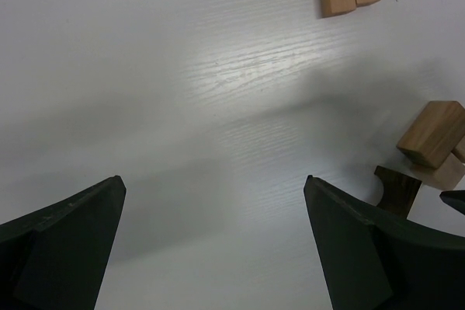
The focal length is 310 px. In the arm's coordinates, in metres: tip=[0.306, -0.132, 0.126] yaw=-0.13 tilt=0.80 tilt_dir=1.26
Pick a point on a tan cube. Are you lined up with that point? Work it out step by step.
Tan cube: pixel (445, 179)
Where the gripper would land if lowered straight down: (192, 153)
Error right in the image ≈ 0.238 m
Error up in the image ≈ -0.028 m
Image right, in the arm's axes = (cos(yaw), sin(yaw)) = (cos(-0.13), sin(-0.13)) = (0.992, -0.130)
Image up, in the arm's axes = (-sin(yaw), cos(yaw)) = (0.130, 0.992)
Move = error right × image right + error up × image up = 0.238 × (0.992, -0.130) + (-0.028) × (0.130, 0.992) = (0.232, -0.059) m
Goal = tip + move = (0.306, -0.132) + (0.232, -0.059) = (0.538, -0.191) m
Distance to move = √(0.232² + (-0.059)²) = 0.239 m
Lined up (within 0.02 m)? 0.239 ≥ 0.02, so no
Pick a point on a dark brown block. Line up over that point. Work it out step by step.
Dark brown block: pixel (442, 125)
Where the gripper would land if lowered straight down: (192, 153)
Error right in the image ≈ 0.228 m
Error up in the image ≈ 0.023 m
Image right, in the arm's axes = (cos(yaw), sin(yaw)) = (cos(-0.13), sin(-0.13)) = (0.992, -0.130)
Image up, in the arm's axes = (-sin(yaw), cos(yaw)) = (0.130, 0.992)
Move = error right × image right + error up × image up = 0.228 × (0.992, -0.130) + 0.023 × (0.130, 0.992) = (0.229, -0.007) m
Goal = tip + move = (0.306, -0.132) + (0.229, -0.007) = (0.535, -0.139) m
Distance to move = √(0.229² + (-0.007)²) = 0.229 m
Already lined up (within 0.02 m)? 0.229 ≥ 0.02, so no
